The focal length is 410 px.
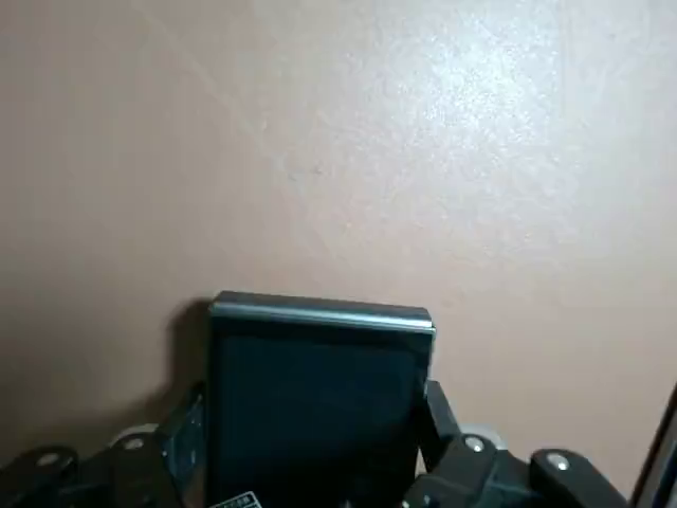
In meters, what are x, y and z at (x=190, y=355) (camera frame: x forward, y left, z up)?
(0.157, 0.057, -0.036)

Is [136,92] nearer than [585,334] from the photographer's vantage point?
Yes

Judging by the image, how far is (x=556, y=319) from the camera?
16.3 cm

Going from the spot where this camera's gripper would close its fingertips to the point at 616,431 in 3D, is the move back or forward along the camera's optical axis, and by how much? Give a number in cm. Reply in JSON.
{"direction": "forward", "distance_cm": 1.9}

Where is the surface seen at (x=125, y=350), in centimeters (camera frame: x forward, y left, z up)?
(15.5, 8.2, -3.5)

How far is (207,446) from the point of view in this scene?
5.20 inches

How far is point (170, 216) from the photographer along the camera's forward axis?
147 mm

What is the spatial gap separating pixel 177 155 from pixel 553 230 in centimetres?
14.2

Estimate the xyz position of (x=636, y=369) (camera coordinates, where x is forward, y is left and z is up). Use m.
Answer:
(0.169, -0.123, -0.046)

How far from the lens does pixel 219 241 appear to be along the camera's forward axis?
151 millimetres

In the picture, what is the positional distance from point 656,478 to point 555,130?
159 mm

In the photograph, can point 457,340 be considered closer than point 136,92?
No

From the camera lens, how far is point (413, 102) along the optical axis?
144 mm

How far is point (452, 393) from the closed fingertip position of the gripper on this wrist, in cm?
5.6

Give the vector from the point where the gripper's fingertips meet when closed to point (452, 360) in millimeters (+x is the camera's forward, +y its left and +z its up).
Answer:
(9, -53, 10)

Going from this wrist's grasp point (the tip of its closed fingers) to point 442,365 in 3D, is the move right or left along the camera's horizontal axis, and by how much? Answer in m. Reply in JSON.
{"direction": "right", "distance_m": 0.049}

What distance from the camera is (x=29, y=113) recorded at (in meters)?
0.138

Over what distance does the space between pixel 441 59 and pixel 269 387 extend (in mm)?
125

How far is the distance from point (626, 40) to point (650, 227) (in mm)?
68

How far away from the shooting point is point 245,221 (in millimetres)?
150

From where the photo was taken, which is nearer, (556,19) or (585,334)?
(556,19)

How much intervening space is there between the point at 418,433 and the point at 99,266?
0.127 meters

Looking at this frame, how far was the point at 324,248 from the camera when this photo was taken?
0.153 meters

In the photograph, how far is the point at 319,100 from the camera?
14.2 cm

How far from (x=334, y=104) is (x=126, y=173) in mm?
77
